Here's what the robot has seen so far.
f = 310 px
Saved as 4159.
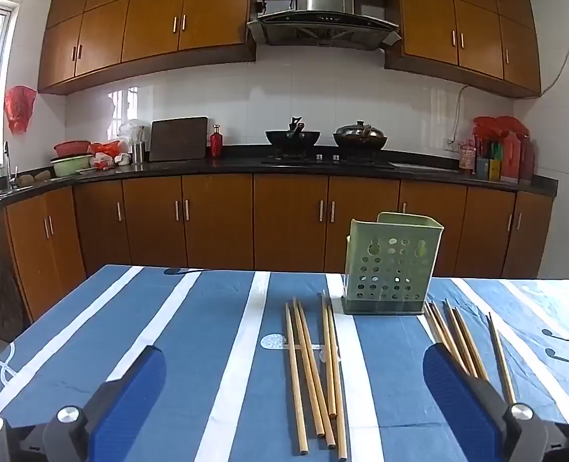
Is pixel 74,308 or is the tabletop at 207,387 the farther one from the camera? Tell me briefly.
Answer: I'd go with pixel 74,308.
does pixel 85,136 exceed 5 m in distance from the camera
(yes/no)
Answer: No
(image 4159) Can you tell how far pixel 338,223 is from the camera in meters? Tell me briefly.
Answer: About 1.62 m.
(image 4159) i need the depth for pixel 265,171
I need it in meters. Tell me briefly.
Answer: I'd say 1.56 m.
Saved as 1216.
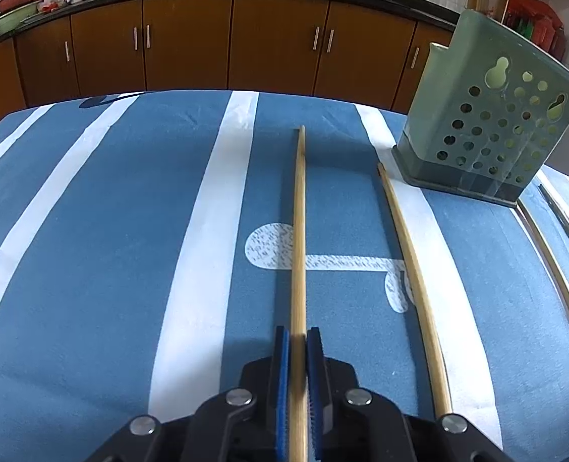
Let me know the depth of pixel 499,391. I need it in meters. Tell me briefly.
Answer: About 0.11 m from the camera.
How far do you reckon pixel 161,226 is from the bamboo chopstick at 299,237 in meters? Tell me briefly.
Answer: approx 0.08 m
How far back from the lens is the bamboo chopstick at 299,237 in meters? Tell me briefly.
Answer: It's roughly 0.17 m from the lens.
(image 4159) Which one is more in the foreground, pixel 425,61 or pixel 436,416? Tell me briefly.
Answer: I'd say pixel 436,416.
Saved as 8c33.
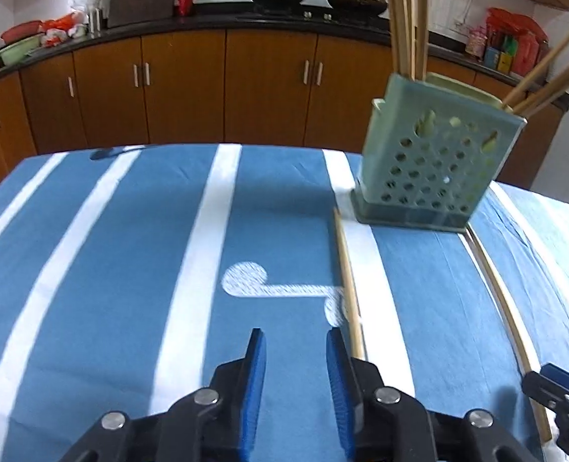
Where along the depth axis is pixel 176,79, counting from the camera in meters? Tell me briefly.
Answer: Close to 1.23 m.
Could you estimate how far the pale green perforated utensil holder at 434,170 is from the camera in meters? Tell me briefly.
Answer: The depth is 0.25 m.
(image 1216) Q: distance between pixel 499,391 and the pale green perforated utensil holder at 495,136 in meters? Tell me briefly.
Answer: Around 0.18 m.
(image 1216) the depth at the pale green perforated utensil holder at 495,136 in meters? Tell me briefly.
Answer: 0.19 m or so.
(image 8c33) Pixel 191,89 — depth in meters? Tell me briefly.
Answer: I'd say 1.27 m.
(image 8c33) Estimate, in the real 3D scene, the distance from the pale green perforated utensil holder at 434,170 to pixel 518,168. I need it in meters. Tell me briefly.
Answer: Estimated: 1.86 m.
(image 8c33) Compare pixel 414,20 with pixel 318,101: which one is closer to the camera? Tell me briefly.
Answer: Pixel 414,20.
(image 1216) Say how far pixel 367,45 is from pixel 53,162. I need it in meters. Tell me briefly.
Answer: Approximately 1.31 m.
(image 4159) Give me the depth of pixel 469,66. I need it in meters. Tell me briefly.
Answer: Roughly 1.52 m from the viewpoint.
